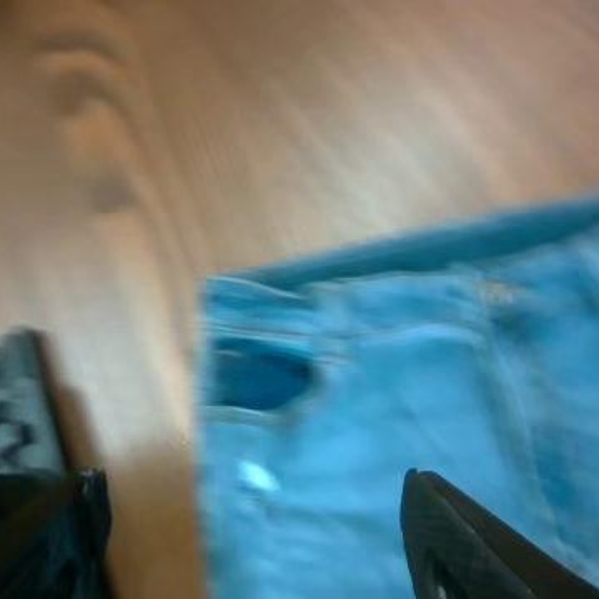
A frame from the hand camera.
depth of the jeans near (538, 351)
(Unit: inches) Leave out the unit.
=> 12.7
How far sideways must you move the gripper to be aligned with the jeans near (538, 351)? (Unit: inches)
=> 6.7 to the right
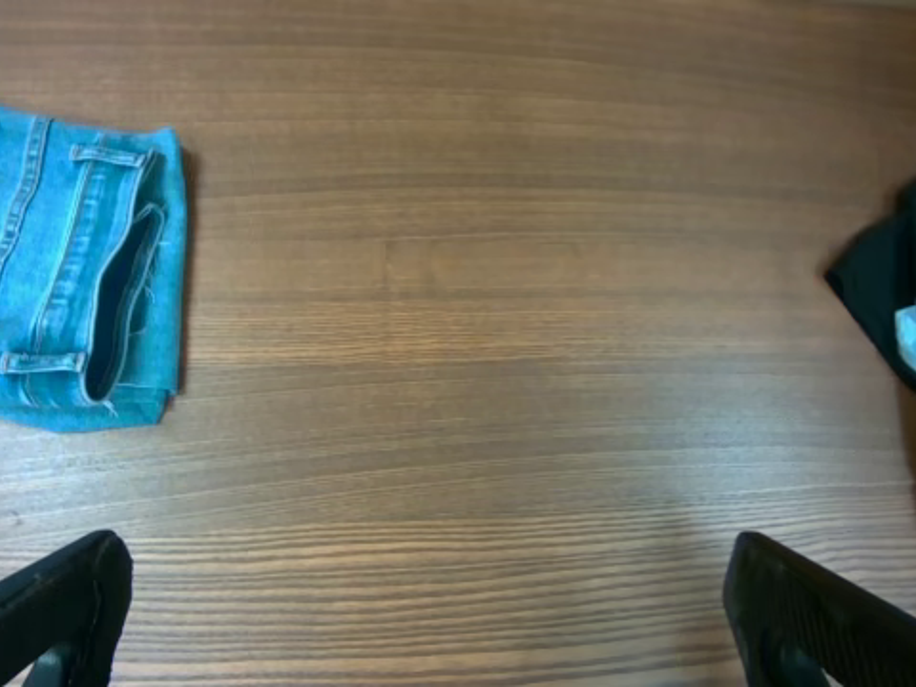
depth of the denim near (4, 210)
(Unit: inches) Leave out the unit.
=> 16.1
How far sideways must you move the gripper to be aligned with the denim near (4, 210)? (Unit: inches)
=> 11.3 to the left
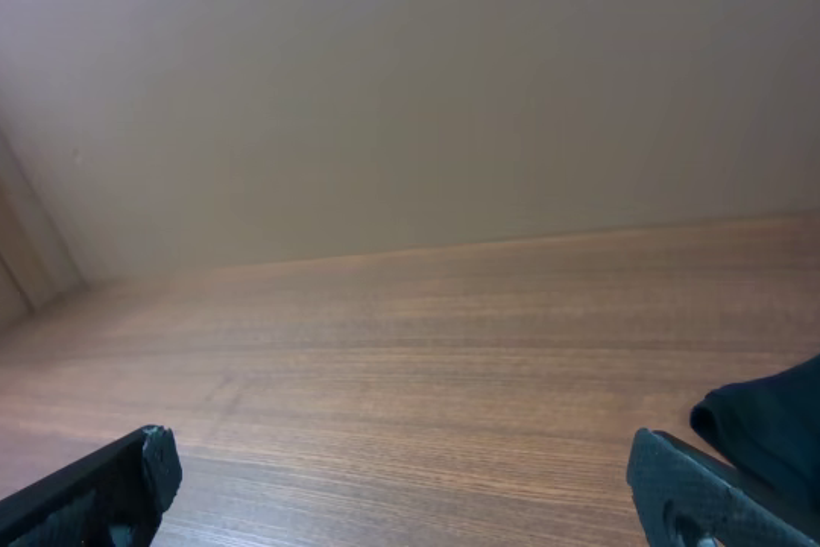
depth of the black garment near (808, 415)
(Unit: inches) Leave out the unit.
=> 11.0
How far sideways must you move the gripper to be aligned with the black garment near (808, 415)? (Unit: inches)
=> 9.1 to the right
